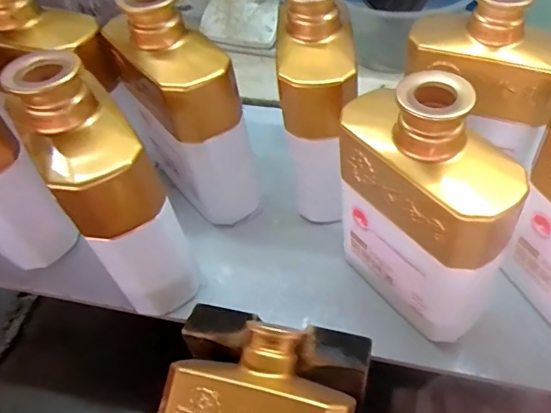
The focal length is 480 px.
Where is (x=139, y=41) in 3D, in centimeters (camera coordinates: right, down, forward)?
(-8.4, -10.6, 33.0)

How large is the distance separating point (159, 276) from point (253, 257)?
0.097 metres

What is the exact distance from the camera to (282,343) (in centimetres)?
29.3

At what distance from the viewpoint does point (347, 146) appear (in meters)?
0.270

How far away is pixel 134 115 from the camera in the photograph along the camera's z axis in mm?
405

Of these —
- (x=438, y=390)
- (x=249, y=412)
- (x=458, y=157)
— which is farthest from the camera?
(x=438, y=390)

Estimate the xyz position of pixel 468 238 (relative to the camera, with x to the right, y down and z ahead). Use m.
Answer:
(0.097, 0.016, 0.226)

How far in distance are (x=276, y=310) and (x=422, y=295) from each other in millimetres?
152

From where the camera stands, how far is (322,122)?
314mm

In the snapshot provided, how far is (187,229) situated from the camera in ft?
1.336

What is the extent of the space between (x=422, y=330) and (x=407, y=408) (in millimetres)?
123

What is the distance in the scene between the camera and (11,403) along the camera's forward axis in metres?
0.471

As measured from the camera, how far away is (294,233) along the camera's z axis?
0.408m

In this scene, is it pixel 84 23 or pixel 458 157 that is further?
pixel 84 23

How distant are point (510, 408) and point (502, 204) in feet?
0.846

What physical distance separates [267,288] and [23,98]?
22.2cm

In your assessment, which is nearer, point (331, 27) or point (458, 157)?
point (458, 157)

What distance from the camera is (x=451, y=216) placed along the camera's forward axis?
0.716 feet

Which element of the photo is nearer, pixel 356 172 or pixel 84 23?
pixel 356 172

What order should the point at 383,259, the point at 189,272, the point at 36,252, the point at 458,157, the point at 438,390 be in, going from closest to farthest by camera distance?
the point at 458,157 < the point at 383,259 < the point at 189,272 < the point at 438,390 < the point at 36,252

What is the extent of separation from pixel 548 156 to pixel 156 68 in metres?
0.252

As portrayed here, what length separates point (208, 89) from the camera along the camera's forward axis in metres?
0.322

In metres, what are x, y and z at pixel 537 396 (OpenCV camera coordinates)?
(0.230, 0.167, 0.383)
